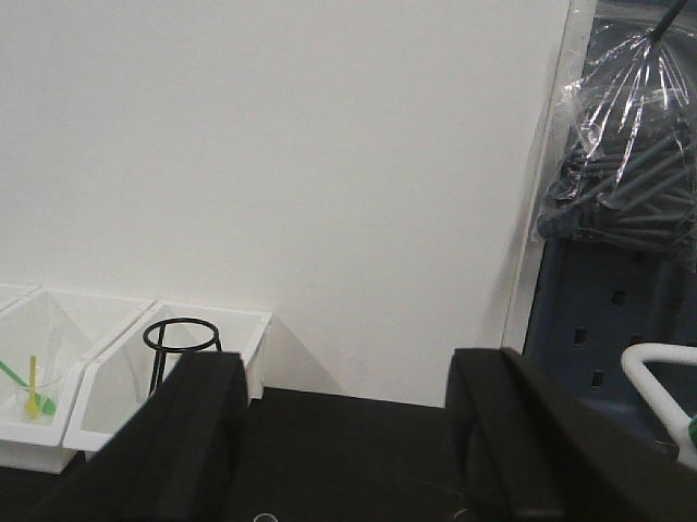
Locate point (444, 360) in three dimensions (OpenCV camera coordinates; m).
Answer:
(0.134, 0.161, 0.739)

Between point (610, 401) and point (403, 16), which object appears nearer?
point (403, 16)

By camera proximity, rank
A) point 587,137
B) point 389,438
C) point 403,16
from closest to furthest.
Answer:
point 587,137 → point 403,16 → point 389,438

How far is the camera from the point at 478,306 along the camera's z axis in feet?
2.324

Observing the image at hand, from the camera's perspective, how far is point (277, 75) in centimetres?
64.6

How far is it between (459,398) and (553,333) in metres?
0.629

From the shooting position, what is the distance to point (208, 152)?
2.214 ft

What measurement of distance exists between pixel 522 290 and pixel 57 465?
56.1cm

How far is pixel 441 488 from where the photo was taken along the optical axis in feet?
1.948

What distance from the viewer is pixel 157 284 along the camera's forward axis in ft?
2.382

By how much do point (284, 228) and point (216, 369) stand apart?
597 millimetres

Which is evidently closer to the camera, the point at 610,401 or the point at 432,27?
the point at 432,27

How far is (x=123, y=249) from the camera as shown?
2.345ft

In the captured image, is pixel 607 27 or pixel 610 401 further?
pixel 610 401

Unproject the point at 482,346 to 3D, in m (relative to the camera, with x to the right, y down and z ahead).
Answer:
(0.186, 0.141, 0.735)

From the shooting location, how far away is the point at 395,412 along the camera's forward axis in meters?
0.726

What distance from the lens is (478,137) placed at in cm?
65.3

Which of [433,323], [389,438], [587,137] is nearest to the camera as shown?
[587,137]

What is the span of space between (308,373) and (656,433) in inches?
17.31

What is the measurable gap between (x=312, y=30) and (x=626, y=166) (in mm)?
380

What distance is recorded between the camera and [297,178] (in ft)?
2.223

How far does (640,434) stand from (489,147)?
0.392 m

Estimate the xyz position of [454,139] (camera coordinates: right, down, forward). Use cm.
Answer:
(13.1, -12.7, 65.5)
